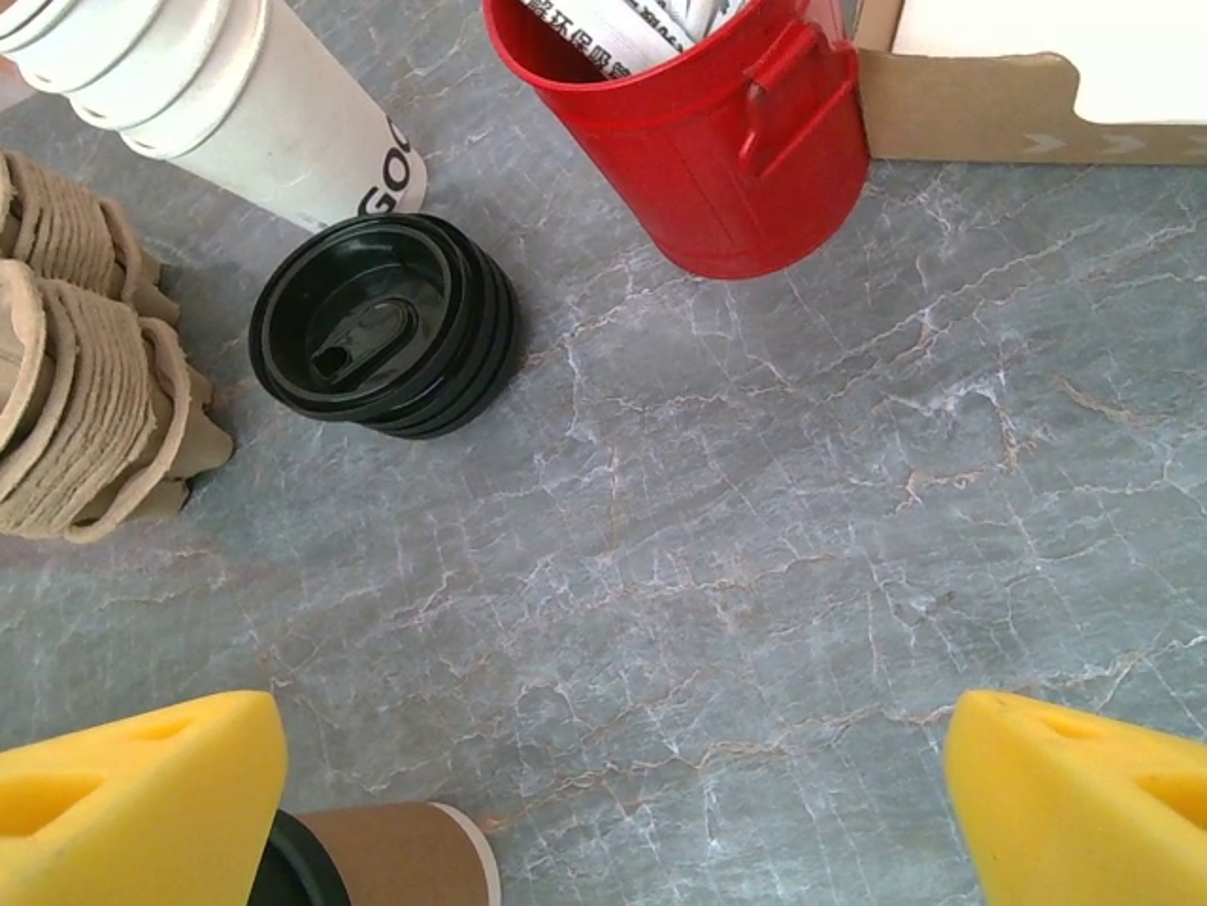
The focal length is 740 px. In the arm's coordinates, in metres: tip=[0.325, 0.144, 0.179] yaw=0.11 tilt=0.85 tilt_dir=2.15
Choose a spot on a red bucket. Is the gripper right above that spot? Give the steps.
Red bucket: at (730, 146)
Where the gripper would land: (846, 684)
Error right in the image ~ -0.005 m
Error up in the image ~ 0.145 m
Image right, in the arm's axes = (cos(yaw), sin(yaw)) = (cos(0.11), sin(0.11)) = (0.994, 0.110)
Image up, in the arm's axes = (-sin(yaw), cos(yaw)) = (-0.110, 0.994)
Move = error right * image right + error up * image up = -0.005 * (0.994, 0.110) + 0.145 * (-0.110, 0.994) = (-0.021, 0.144) m
New position = tip + move = (0.325, 0.144) + (-0.021, 0.144) = (0.304, 0.288) m
Distance to move = sqrt((-0.021)**2 + 0.144**2) = 0.146 m
Lined up (within 0.02 m)? 0.146 >= 0.02, so no
